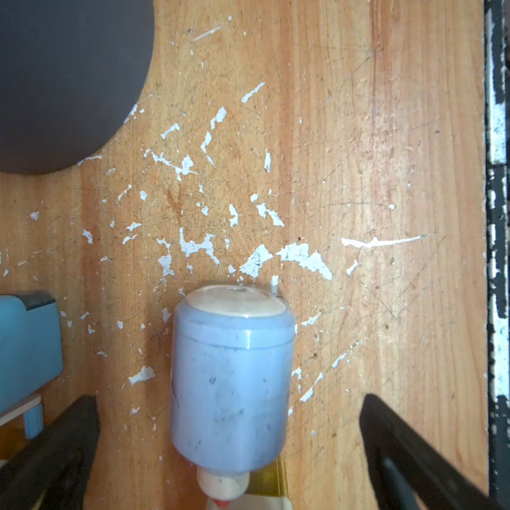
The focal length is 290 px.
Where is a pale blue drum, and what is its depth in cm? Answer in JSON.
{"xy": [231, 383], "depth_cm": 12.1}
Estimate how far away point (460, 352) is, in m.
0.183
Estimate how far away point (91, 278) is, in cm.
20.8
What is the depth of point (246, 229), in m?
0.197
